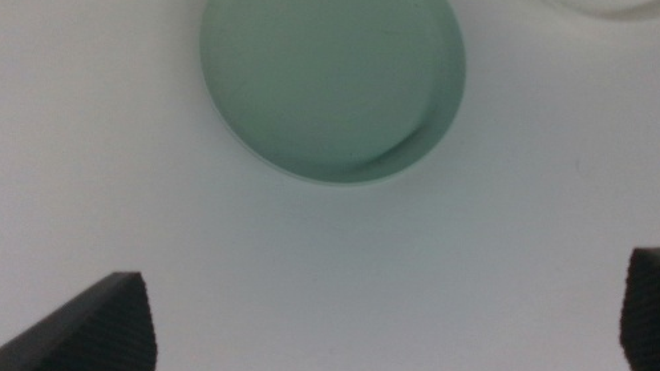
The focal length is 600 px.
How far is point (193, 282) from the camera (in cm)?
37.5
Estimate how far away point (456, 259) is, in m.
0.415
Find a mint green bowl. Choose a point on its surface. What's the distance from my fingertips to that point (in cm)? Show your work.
Where the fingertips would meet: pixel (379, 315), depth ≈ 11.9 cm
Mint green bowl: pixel (335, 69), depth ≈ 43.4 cm
Ahead = object depth − fingertip depth = 43.4 − 11.9 = 31.5 cm
Right of the fingertips ≈ -2.1 cm
Down from the fingertips ≈ -9.5 cm
Straight-line distance = √(ahead² + right² + down²) = √(31.5² + (-2.1)² + (-9.5)²) = 33.0 cm
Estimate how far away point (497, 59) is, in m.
0.467
